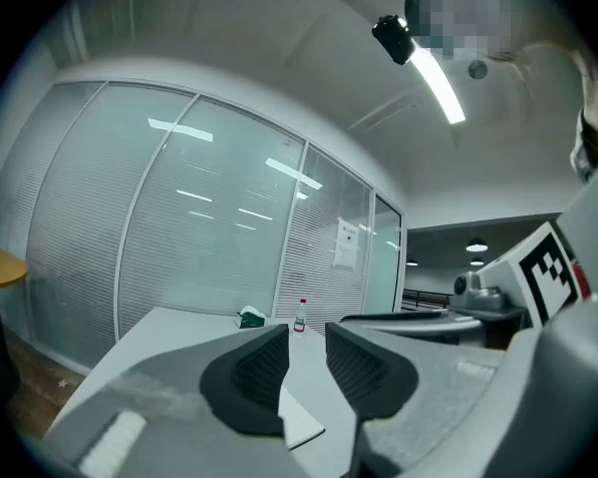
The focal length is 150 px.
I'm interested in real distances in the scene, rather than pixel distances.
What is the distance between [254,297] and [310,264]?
520mm

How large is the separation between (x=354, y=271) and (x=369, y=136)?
203.8 cm

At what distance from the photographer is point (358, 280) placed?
1.546 metres

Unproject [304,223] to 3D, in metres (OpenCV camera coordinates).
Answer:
(0.046, -0.126, 1.251)

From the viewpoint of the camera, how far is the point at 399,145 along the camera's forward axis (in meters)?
2.178

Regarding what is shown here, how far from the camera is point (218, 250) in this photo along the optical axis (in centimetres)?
90.6

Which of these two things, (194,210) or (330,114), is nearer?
(194,210)

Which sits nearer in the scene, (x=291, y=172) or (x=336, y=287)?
(x=291, y=172)

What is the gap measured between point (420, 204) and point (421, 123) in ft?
4.339

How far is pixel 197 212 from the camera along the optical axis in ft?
2.809

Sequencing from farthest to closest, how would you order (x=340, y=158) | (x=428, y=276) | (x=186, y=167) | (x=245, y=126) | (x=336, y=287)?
(x=428, y=276) > (x=340, y=158) > (x=336, y=287) > (x=245, y=126) > (x=186, y=167)

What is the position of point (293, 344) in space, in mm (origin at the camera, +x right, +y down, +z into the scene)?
(-30, 532, 667)

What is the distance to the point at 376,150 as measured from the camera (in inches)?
80.20

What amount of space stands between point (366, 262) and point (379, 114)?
2.009 metres

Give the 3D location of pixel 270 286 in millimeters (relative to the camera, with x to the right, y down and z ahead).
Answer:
(-210, 344, 1062)

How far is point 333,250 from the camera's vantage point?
4.556ft

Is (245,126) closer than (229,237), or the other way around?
(229,237)

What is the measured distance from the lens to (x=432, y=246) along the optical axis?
13.469 ft

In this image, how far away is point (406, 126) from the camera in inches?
69.06

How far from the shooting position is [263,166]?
1.115 metres

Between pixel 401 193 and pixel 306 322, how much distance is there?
257.6cm

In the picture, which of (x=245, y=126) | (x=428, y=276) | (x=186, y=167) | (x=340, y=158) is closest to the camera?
(x=186, y=167)

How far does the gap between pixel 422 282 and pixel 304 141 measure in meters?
5.537
